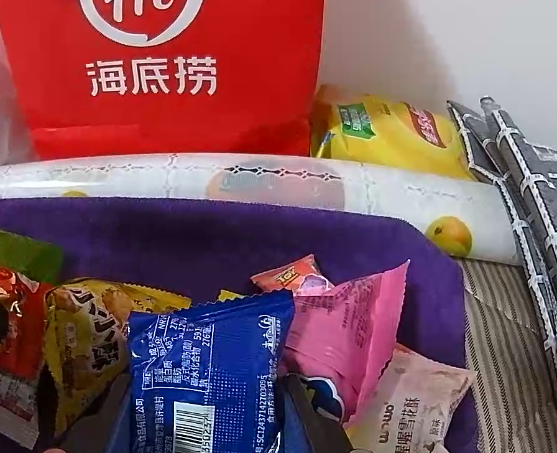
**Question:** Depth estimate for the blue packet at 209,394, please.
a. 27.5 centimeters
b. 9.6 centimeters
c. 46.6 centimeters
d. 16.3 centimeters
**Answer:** b

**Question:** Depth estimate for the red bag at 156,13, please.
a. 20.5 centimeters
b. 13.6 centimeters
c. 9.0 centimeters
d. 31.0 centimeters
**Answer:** a

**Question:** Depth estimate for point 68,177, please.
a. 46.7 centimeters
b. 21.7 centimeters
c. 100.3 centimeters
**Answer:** b

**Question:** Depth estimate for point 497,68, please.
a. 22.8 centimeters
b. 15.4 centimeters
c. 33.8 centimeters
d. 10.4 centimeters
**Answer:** c

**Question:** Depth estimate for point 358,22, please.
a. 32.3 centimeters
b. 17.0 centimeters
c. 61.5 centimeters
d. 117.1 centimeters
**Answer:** a

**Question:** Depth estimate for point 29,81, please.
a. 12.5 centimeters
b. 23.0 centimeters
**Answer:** b

